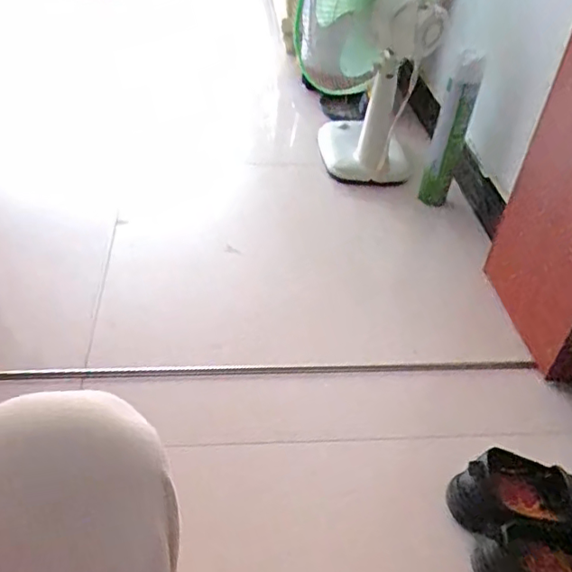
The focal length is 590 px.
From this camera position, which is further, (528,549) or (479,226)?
(479,226)

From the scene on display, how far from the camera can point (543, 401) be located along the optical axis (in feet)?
3.014

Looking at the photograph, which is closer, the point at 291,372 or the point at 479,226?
the point at 291,372

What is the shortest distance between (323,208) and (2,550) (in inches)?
46.47

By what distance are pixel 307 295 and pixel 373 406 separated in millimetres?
682

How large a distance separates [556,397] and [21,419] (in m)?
0.825

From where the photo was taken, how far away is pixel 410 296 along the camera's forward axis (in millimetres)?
1509

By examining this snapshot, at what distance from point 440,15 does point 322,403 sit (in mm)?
793

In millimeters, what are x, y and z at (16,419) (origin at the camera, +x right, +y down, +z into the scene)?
(-158, 78, 346)

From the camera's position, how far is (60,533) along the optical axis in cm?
34.5

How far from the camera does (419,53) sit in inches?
46.52

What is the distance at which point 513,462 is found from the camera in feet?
2.513

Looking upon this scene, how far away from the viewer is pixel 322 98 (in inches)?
67.48

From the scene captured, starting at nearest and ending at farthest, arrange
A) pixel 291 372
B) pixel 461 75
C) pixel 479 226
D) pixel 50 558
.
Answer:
pixel 50 558, pixel 291 372, pixel 461 75, pixel 479 226

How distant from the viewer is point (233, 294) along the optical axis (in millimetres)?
1612

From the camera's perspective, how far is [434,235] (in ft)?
4.643

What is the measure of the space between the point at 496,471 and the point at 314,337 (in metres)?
0.869

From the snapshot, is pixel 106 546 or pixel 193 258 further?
pixel 193 258

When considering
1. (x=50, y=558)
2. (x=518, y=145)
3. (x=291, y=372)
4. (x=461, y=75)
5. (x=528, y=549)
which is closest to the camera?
(x=50, y=558)

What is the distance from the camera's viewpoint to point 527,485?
29.47 inches

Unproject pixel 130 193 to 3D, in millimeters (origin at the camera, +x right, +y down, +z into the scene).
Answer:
(-305, -181, 1155)

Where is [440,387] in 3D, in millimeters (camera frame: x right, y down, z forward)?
(243, 159, 925)

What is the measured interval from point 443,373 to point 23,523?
73.9 cm
